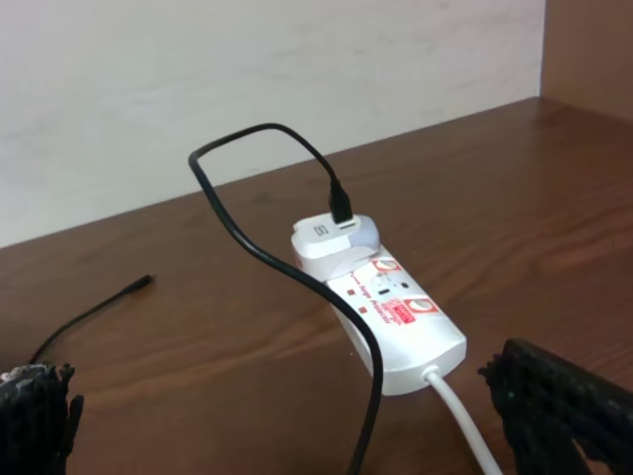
how far is the white adapter seen at x=334, y=236 in front of gripper along the direction its pointing
Answer:
I'd say 24.0 cm.
How far should the hand move laterally to line up with the white adapter seen at x=334, y=236?
Answer:
About 5.4 cm to the right.
